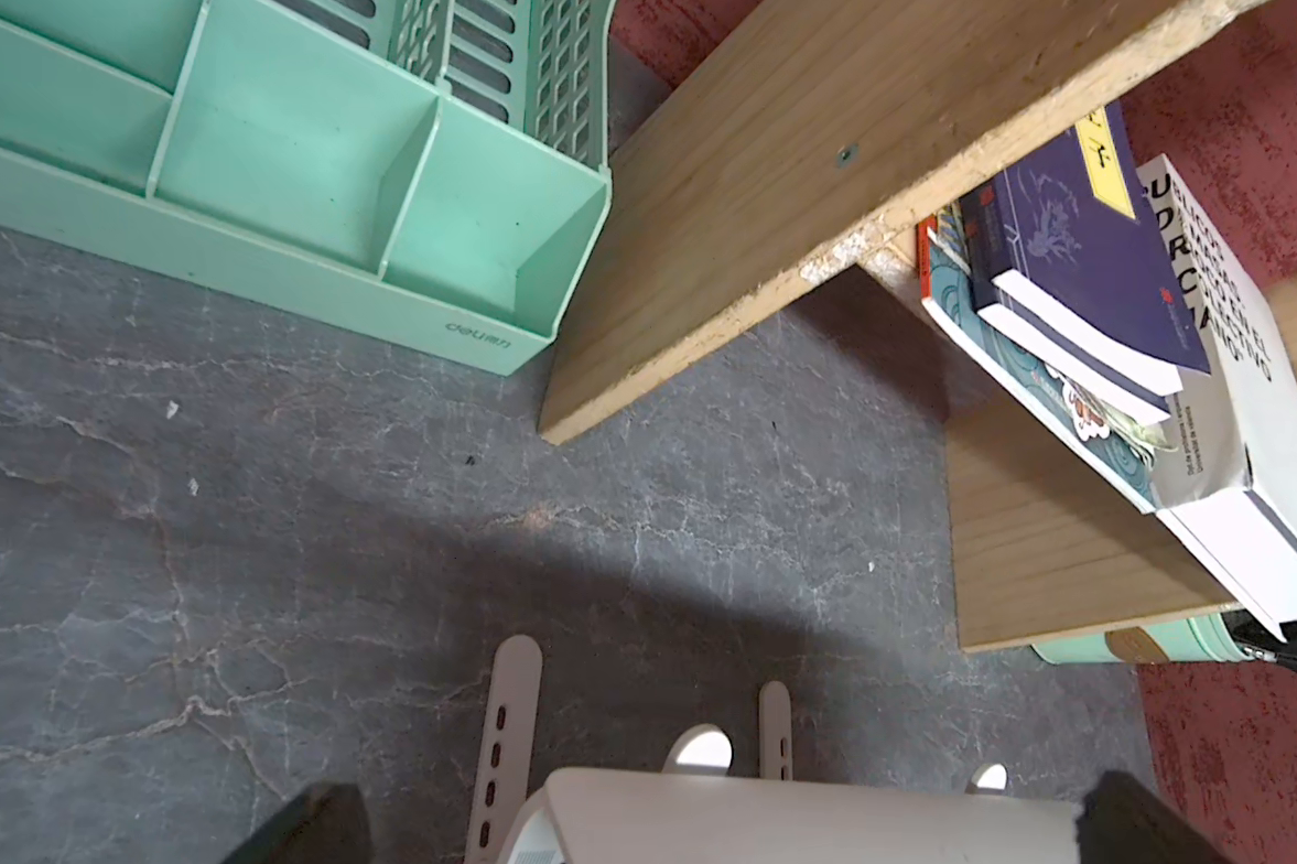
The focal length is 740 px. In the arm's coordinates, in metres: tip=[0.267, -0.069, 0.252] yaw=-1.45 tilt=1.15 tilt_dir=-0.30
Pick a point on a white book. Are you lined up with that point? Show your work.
White book: pixel (1245, 490)
Going straight down, the gripper lands at: (234, 831)
Gap right in the image ≈ 0.295 m
Gap up in the image ≈ 0.118 m
Image right, in the arm's axes = (cos(yaw), sin(yaw)) = (cos(-1.45), sin(-1.45)) = (0.121, -0.993)
Image up, in the arm's axes = (-sin(yaw), cos(yaw)) = (0.993, 0.121)
Move = gap right · image right + gap up · image up = 0.295 · (0.121, -0.993) + 0.118 · (0.993, 0.121) = (0.153, -0.279) m
New position = tip + move = (0.267, -0.069) + (0.153, -0.279) = (0.420, -0.348) m
Length of the move = √(0.153² + (-0.279)²) = 0.318 m
Lined up (within 0.02 m)? 0.318 ≥ 0.02, so no
